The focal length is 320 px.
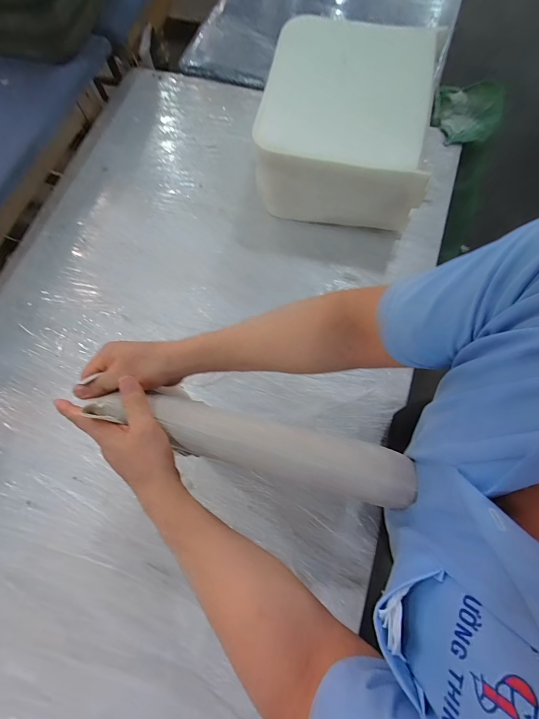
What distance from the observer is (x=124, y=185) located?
103.1cm

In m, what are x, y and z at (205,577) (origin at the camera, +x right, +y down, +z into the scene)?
(-0.060, 0.205, 0.298)

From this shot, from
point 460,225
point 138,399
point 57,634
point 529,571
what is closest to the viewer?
point 529,571

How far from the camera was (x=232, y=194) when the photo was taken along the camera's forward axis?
38.39 inches

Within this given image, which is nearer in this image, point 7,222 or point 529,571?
point 529,571

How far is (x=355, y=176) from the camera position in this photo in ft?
2.421

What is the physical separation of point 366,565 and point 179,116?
4.741 feet

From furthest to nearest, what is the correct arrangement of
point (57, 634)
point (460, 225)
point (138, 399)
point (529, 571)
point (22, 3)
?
1. point (460, 225)
2. point (22, 3)
3. point (57, 634)
4. point (138, 399)
5. point (529, 571)

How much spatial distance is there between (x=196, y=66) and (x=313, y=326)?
4.351ft

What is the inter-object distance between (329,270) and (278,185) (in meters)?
0.260

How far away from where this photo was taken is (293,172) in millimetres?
767

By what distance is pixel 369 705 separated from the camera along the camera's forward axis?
214 millimetres

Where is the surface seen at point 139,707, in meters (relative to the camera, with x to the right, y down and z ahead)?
(-0.258, 0.692, 0.631)

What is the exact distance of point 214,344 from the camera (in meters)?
0.385

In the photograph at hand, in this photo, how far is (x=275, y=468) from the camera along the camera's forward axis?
360mm

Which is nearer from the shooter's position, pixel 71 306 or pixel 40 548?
pixel 40 548

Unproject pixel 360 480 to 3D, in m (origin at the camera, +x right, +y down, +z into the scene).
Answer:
(0.097, 0.129, 0.338)

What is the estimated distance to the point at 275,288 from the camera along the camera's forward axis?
90.5 centimetres

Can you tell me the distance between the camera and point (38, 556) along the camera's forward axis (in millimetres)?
716

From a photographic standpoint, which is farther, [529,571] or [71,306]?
[71,306]

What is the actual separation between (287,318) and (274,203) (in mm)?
650

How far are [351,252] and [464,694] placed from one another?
2.943 feet

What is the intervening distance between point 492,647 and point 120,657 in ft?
2.598
